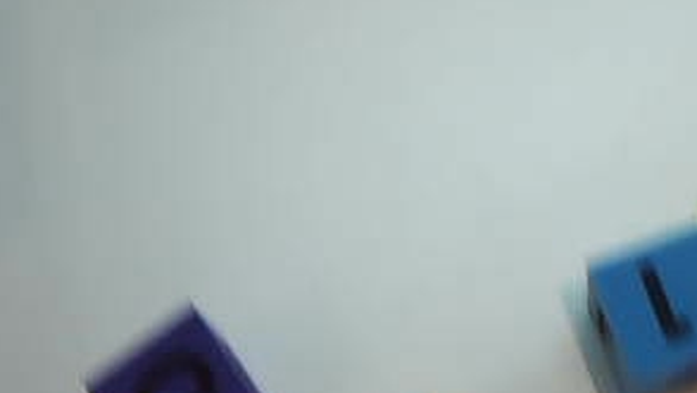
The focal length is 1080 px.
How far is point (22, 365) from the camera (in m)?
0.489
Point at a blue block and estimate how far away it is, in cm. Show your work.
Location: (662, 306)
Edges: (640, 247), (691, 380)
Apparent size = √((691 − 640)² + (380 − 247)²) = 142 px
Actual size ≈ 5.5 cm
Distance from the camera = focal length × actual size / apparent size = 1080 × 5.5 / 142 = 41.8 cm
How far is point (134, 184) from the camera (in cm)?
52.7
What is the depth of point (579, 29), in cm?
55.0
